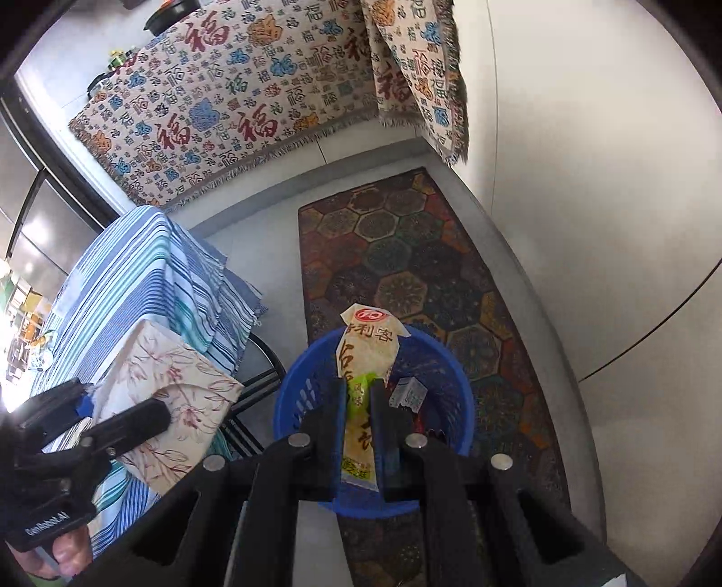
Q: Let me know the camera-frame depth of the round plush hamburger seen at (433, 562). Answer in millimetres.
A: This image doesn't seem to have a round plush hamburger in it.
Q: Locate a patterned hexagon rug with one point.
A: (406, 252)
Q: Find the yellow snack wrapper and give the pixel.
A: (366, 343)
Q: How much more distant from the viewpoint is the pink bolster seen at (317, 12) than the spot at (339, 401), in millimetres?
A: There isn't a pink bolster in this view.
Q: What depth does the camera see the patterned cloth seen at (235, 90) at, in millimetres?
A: Roughly 518 mm
